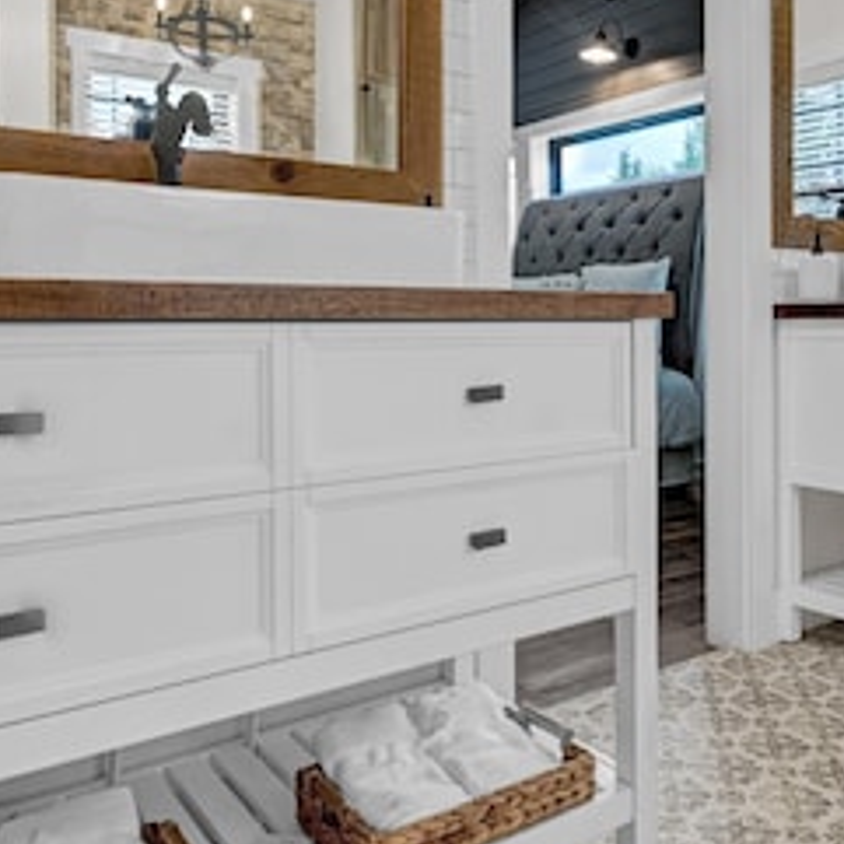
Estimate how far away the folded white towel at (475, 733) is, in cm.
148.6
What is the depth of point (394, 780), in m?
1.351
